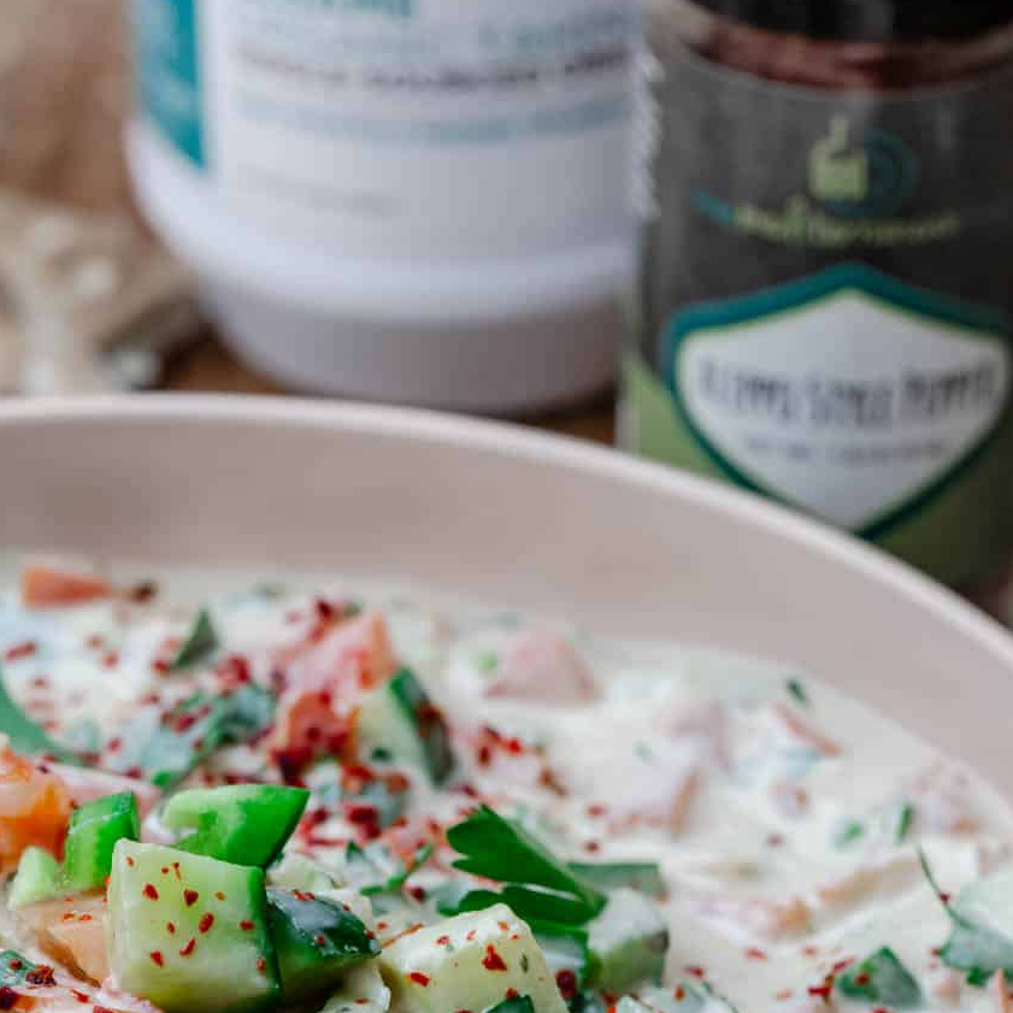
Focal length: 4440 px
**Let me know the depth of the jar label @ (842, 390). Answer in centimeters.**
The depth is 47.7 cm.

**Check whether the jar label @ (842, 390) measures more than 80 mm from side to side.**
no

